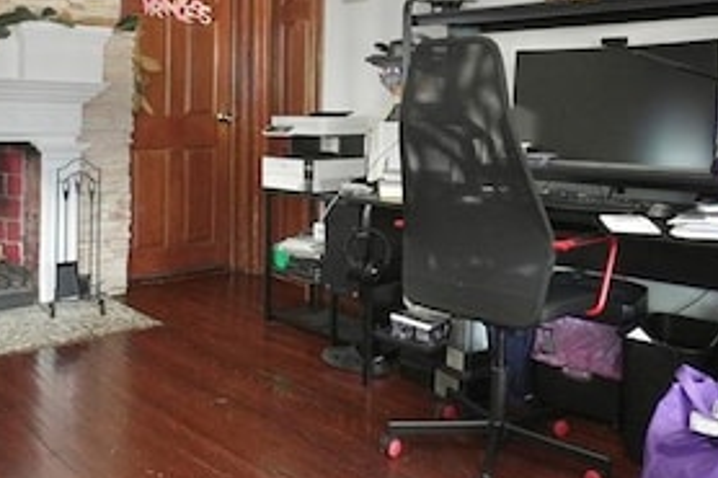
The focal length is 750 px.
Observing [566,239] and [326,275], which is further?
[326,275]

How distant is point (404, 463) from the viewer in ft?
7.45

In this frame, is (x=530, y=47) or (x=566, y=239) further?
(x=530, y=47)

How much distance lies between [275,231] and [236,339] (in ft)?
3.83

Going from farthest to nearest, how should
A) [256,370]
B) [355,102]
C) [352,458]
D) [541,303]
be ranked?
[355,102]
[256,370]
[352,458]
[541,303]

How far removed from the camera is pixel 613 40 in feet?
9.22

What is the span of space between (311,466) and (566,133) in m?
1.45

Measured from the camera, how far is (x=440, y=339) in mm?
2831

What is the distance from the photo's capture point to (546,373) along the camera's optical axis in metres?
2.72

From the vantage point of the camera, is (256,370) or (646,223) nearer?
(646,223)

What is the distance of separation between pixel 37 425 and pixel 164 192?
7.41 feet

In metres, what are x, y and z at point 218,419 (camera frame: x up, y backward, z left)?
(-0.57, -2.51, 0.46)

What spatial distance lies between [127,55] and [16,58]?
25.6 inches

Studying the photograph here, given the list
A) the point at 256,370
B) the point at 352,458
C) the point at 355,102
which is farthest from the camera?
the point at 355,102

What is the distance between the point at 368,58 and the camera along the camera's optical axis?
367 centimetres

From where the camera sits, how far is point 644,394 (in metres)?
2.35

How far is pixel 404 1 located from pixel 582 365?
6.17ft

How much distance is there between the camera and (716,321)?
2616mm

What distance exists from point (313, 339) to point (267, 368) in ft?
1.43

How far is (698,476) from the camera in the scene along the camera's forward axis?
1.65 m

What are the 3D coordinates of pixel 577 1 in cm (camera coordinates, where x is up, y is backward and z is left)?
(85, -265, -77)

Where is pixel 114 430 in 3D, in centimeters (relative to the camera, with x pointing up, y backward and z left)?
(-58, -240, 77)

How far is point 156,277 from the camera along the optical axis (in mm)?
4478
